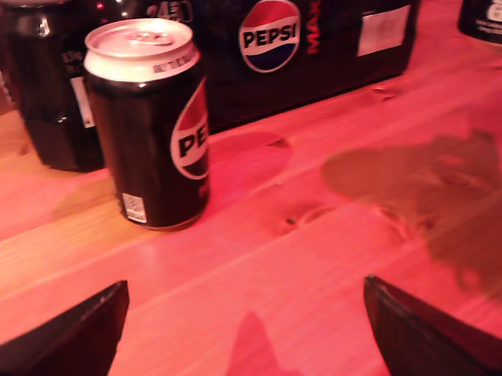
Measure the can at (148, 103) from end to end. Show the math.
True span ≈ 12.2 cm
Endpoints: (138, 19), (163, 228)
Apparent span = √((163 − 138)² + (228 − 19)²) = 210 px
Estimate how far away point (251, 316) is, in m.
0.210
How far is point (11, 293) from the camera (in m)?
0.222
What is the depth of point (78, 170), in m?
0.301
